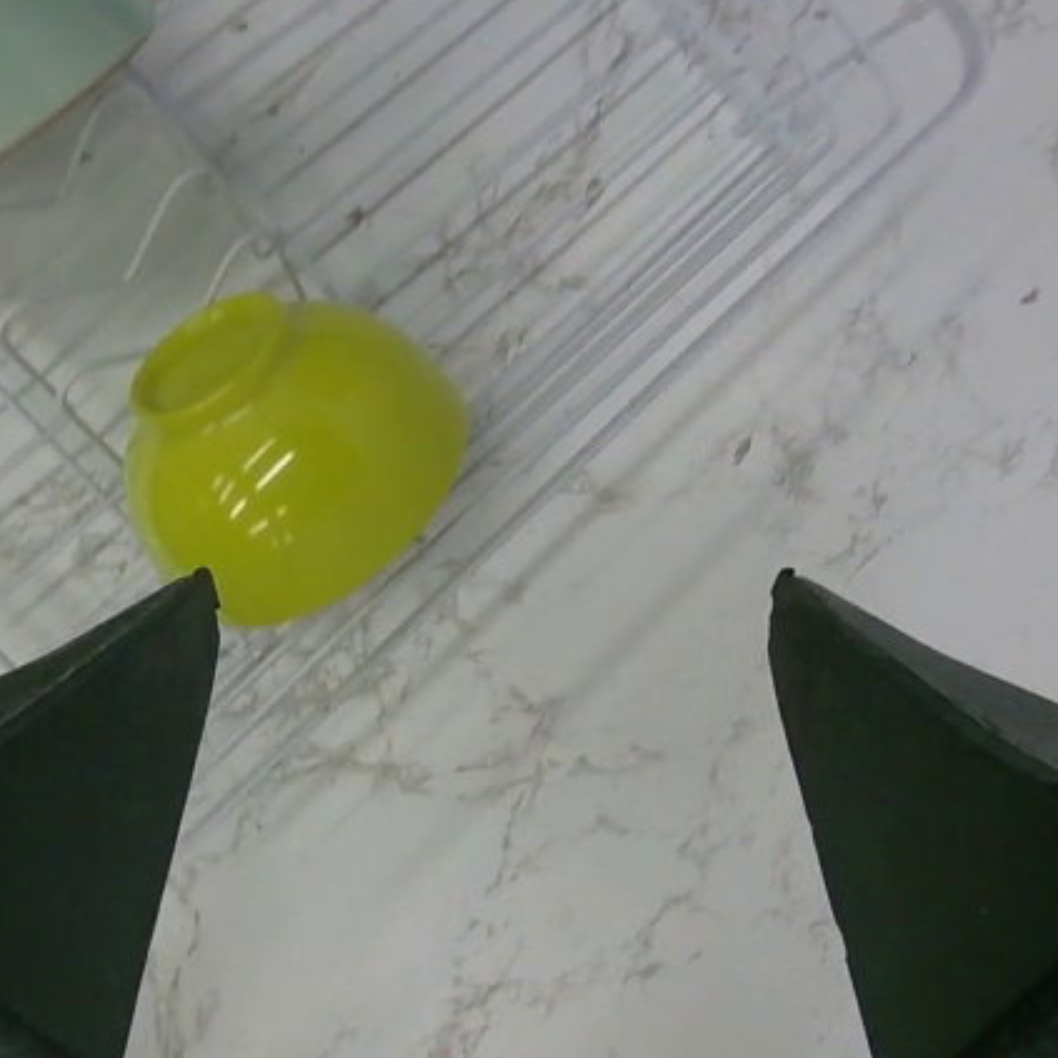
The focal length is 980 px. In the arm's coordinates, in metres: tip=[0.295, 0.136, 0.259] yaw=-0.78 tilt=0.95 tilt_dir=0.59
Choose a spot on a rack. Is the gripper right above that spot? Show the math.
Rack: pixel (534, 113)
Where the gripper would land: (369, 566)
Offset right in the picture ≈ 0.082 m
Offset up in the picture ≈ 0.183 m
Picture right, in the arm's axes = (cos(yaw), sin(yaw)) = (cos(-0.78), sin(-0.78)) = (0.711, -0.703)
Picture up, in the arm's axes = (-sin(yaw), cos(yaw)) = (0.703, 0.711)
Move = offset right × picture right + offset up × picture up = 0.082 × (0.711, -0.703) + 0.183 × (0.703, 0.711) = (0.187, 0.072) m
Target = tip + move = (0.295, 0.136) + (0.187, 0.072) = (0.482, 0.208) m
Distance to move = √(0.187² + 0.072²) = 0.200 m
Lined up (within 0.02 m)? 0.200 ≥ 0.02, so no
